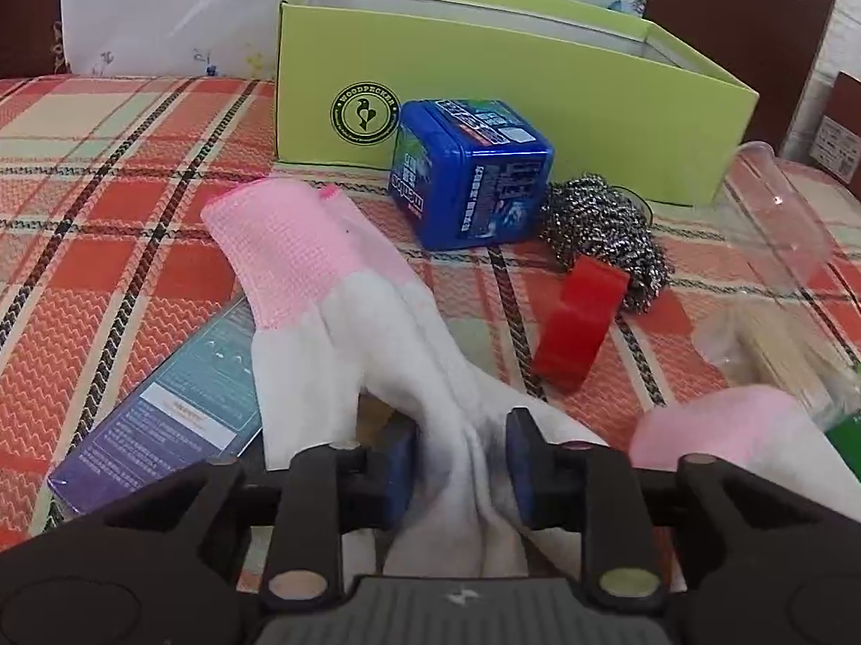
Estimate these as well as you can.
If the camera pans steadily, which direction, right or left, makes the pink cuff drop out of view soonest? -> right
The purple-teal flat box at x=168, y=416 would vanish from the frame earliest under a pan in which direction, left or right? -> right
